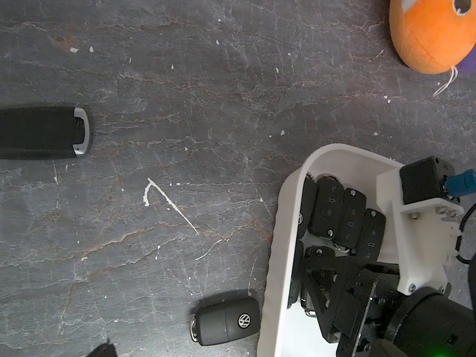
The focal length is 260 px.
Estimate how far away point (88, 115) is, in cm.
23.9
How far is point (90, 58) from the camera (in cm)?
24.2
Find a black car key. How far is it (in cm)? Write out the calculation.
Location: (224, 322)
Edges: (190, 329), (259, 314)
Apparent size = sqrt((259 - 190)**2 + (329 - 314)**2) = 71 px
True size ~ 6.8 cm
Distance = focal length * true size / apparent size = 260 * 6.8 / 71 = 24.9 cm
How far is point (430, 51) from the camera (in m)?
0.305
